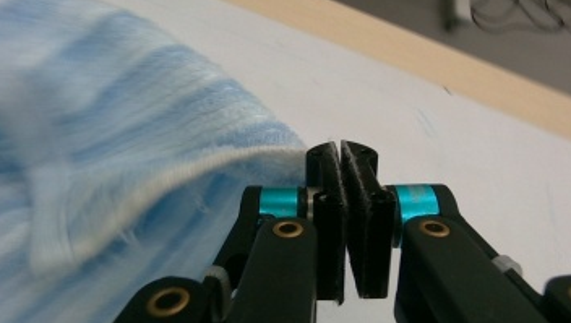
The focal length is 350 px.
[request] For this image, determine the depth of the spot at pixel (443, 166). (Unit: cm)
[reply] 19.2 cm, roughly.
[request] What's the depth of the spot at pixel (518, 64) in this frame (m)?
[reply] About 1.286 m.
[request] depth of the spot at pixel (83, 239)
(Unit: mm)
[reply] Close to 117 mm.
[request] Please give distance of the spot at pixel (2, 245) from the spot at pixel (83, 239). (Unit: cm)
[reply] Straight line: 4.4 cm.
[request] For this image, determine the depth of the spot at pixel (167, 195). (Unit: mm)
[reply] Estimated at 121 mm.
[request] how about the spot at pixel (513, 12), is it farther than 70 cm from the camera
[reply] Yes
